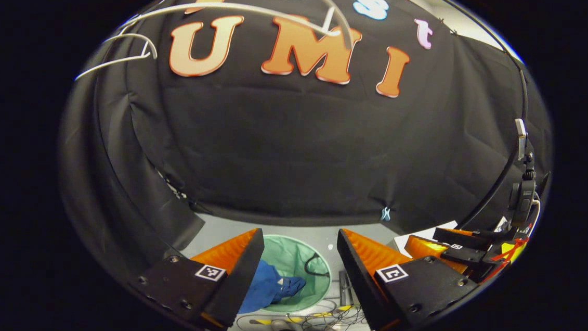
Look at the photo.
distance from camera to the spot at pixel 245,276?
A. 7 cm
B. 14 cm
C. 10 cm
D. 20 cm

C.

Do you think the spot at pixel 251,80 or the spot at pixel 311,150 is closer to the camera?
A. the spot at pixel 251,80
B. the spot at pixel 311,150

A.

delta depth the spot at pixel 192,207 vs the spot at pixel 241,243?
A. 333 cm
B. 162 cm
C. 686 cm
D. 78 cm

D.

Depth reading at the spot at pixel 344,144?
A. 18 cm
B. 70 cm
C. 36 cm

B.

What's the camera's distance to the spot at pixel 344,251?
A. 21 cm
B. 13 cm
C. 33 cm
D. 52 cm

B.

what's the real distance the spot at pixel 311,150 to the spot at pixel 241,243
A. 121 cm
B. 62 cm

B.

